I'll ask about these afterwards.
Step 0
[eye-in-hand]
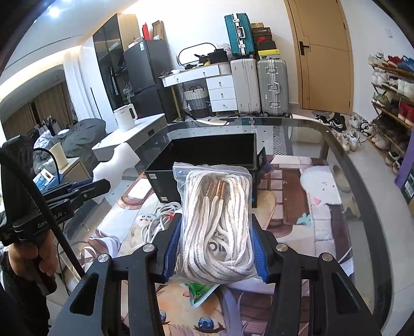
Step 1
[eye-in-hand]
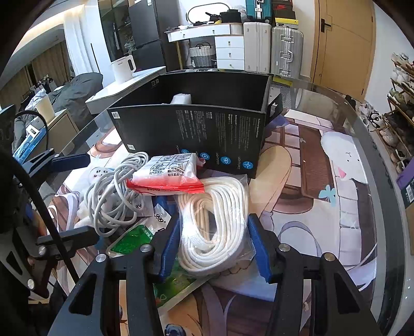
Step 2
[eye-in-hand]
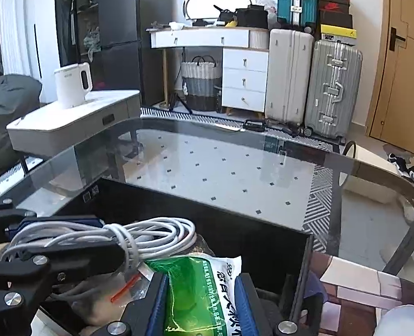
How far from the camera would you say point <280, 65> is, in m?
~1.610 metres
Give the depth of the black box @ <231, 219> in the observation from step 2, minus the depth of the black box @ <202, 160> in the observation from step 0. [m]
-0.160 metres
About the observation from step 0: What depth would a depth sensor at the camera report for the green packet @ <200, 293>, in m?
~0.139 metres
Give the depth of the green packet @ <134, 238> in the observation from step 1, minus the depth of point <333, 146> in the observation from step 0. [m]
-0.229 metres
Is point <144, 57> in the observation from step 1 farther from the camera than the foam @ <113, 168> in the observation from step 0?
Yep
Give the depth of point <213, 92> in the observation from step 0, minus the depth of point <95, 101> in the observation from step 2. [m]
0.624 metres
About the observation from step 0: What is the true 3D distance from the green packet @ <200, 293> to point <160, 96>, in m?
~2.404 metres
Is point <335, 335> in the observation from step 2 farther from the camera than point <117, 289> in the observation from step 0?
Yep
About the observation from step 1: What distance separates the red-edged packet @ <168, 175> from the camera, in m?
~0.116 metres
